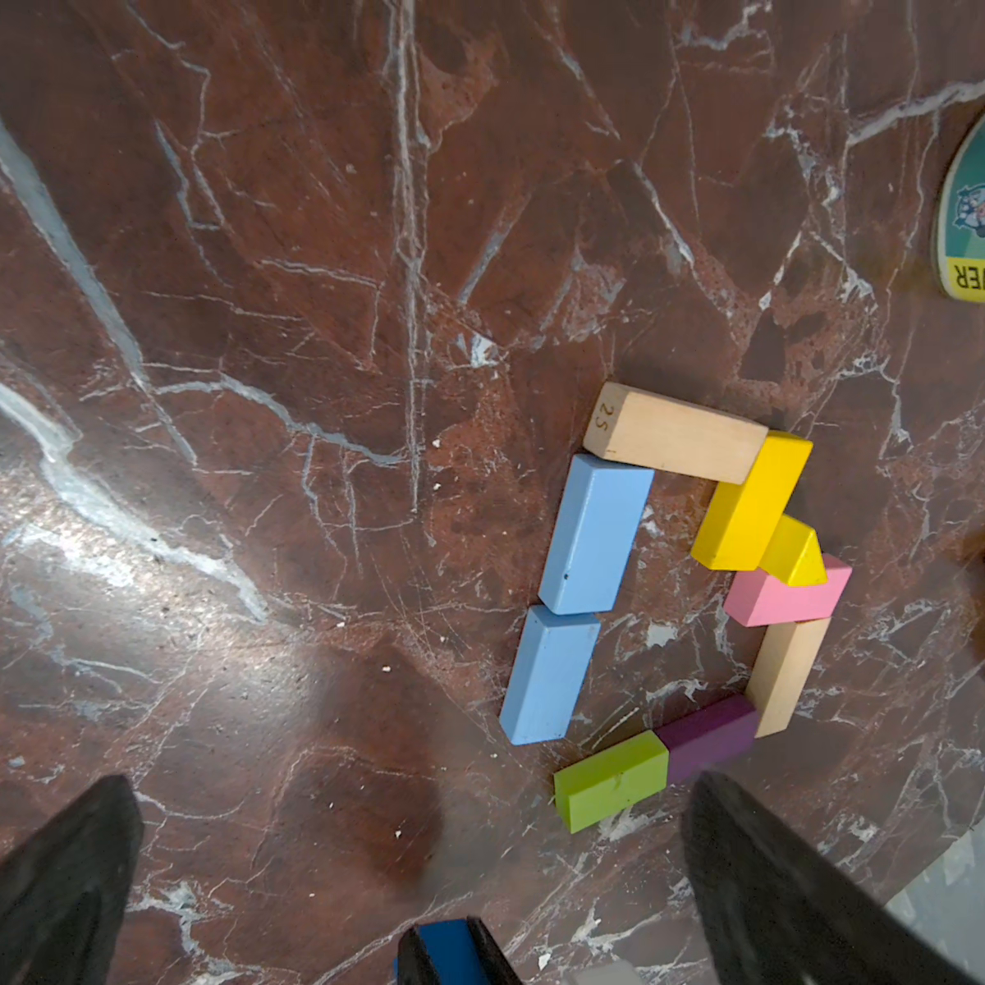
For a person standing where the camera is and facing the same way, which hand, left or right, is nearer to the tan block at column 658, row 432?
Answer: Right
Turn this picture through a half turn: is the tan block at column 658, row 432 then on the right or left of it?
Answer: Left
In pixel coordinates with the origin at the top-left and y increasing downward, which has the smaller y value: the purple block at column 707, row 736 or the yellow block at column 740, row 521?
Answer: The yellow block
Treating the image as a 2D array with row 0 at the bottom, is the pink block at column 762, row 603 in a higher-numbered row than the tan block at column 658, row 432?
Answer: No
